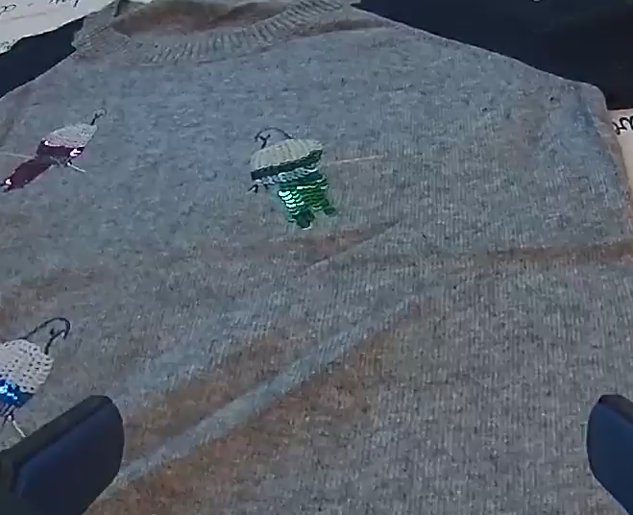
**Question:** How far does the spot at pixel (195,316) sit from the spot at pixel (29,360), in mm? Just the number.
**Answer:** 69

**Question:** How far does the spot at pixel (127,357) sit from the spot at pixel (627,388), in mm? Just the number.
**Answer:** 174

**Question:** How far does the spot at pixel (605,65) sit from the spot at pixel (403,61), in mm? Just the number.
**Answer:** 109

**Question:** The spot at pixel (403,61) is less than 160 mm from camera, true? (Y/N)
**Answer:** N.

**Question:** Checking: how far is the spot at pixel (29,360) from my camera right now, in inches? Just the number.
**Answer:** 10.4

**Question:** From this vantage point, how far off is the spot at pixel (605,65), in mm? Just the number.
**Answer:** 338

